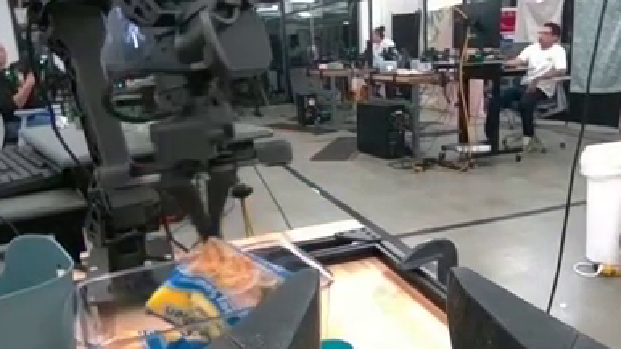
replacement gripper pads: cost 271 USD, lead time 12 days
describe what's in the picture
A black robot arm reaches down to a blue and yellow snack bag in a clear bin, with people sitting at desks in the background.

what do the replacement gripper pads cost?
They cost 271 USD.

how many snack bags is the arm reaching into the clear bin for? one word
One

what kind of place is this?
a robotics lab or workshop

How far forward must the end effector still travel before its fingertips come level with the container at x=177, y=314 (millimetres)? Just the number.
336

Camera view: the container at x=177, y=314 left or right of the gripper?
left

